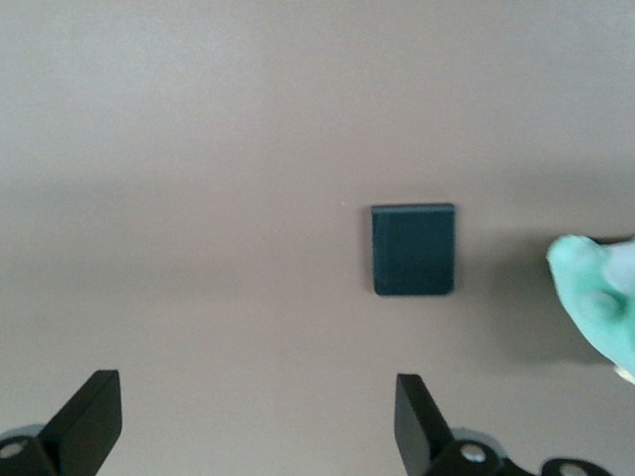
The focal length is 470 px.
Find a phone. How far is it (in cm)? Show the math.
Position in the image: (413, 249)
Opposite edges: (413, 204), (413, 295)
Apparent size = 295 - 204 = 91 px
Physical size: about 8.5 cm
Depth = focal length * physical size / apparent size = 470 * 8.5 / 91 = 43.9 cm
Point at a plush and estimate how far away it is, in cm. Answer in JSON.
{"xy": [629, 309], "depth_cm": 30.0}
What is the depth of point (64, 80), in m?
0.437
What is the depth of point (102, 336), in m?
0.501
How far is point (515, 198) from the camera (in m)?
0.403
